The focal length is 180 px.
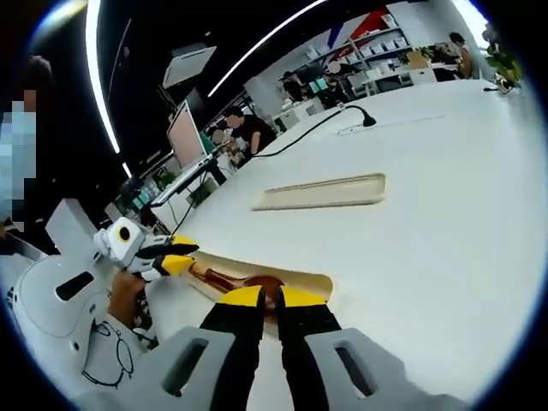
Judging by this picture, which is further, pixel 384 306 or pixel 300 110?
pixel 300 110

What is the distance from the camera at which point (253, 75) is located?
4.227 meters

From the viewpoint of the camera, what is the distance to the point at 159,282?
1.002 ft

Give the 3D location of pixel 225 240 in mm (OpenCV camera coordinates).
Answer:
(-80, 61, 303)

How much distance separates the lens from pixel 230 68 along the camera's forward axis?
3461 mm

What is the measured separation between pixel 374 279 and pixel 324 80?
410.2 cm

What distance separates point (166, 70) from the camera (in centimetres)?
196.7

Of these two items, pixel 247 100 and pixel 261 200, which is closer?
pixel 261 200

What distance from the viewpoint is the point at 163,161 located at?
4680 mm

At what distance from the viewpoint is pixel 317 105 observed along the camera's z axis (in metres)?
3.444

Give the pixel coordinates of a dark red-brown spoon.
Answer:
(261,283)

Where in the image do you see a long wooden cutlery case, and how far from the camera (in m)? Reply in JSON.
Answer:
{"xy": [318, 279], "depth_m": 0.127}

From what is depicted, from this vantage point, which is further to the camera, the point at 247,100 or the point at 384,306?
the point at 247,100

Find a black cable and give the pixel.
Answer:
(304, 133)

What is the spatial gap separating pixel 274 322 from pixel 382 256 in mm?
106

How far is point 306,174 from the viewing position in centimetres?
34.5

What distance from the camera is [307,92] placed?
3549 mm

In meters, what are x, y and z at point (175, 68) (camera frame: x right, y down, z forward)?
(-1.612, -2.290, 2.033)

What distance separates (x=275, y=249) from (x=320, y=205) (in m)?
0.084

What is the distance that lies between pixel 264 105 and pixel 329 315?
532.6cm
